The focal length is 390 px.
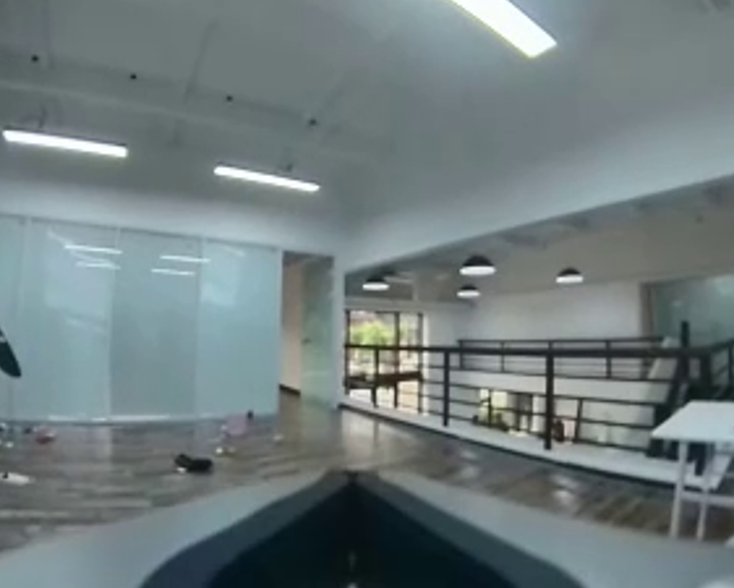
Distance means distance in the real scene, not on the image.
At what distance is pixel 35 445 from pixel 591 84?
18.233ft

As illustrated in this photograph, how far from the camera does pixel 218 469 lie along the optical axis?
9.132 feet

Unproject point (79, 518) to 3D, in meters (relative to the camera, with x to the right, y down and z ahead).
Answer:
(-1.543, 1.238, 1.682)

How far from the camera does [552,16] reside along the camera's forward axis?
2582 millimetres

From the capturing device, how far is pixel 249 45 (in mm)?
3026

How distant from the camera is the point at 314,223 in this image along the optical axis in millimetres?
5434

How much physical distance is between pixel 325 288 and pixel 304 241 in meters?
0.725

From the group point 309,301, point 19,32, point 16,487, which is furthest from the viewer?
point 309,301

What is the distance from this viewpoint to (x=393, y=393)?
497.9cm

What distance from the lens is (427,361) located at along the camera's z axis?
4777mm

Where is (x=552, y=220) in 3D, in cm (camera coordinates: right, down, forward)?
(160.4, -62.7, 325.2)

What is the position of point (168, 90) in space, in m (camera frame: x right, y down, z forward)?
(-1.981, -2.069, 3.456)

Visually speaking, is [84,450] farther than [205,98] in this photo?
No

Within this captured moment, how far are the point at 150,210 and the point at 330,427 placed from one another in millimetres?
3268

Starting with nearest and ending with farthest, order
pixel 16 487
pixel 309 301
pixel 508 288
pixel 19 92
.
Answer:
pixel 16 487
pixel 19 92
pixel 508 288
pixel 309 301

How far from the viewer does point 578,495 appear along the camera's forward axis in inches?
94.35

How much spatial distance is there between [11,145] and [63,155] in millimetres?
621

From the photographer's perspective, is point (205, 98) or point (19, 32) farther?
point (205, 98)

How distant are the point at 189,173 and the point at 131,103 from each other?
1.284m

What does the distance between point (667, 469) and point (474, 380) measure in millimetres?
2149

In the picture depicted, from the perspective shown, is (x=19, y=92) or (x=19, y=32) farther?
(x=19, y=92)

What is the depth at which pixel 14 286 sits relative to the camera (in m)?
3.272

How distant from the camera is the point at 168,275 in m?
4.257
